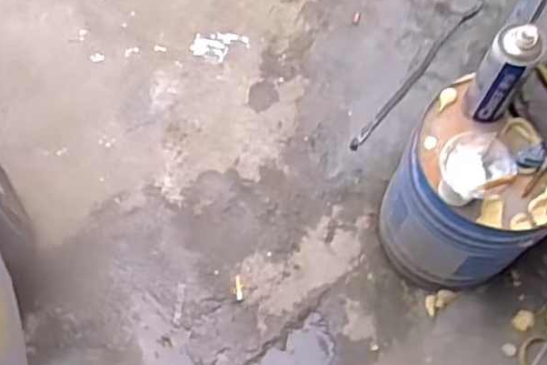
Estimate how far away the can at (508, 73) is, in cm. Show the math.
Opposite edges: (532, 24), (472, 120)
Actual span ~ 15.8 cm
Span in pixels = sqrt((532 - 472)**2 + (120 - 24)**2) = 113 px
Focal length ~ 650 px
Depth = focal length * actual span / span in pixels = 650 * 15.8 / 113 = 90.9 cm
